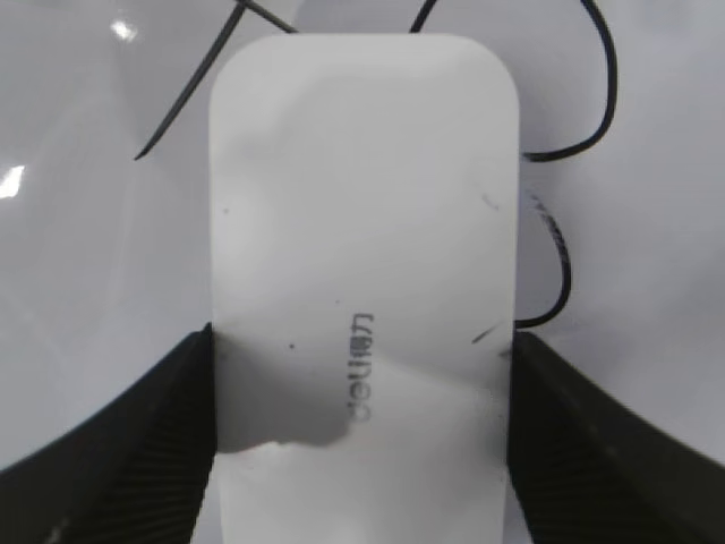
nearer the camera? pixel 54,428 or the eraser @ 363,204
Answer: the eraser @ 363,204
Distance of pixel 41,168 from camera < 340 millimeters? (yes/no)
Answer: yes
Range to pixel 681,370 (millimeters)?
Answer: ~150 millimeters
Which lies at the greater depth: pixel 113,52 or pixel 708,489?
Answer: pixel 113,52
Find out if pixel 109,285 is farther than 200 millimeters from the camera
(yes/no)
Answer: no
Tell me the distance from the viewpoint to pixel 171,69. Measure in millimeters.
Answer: ~143 millimeters
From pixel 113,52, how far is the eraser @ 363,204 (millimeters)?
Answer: ~83 millimeters
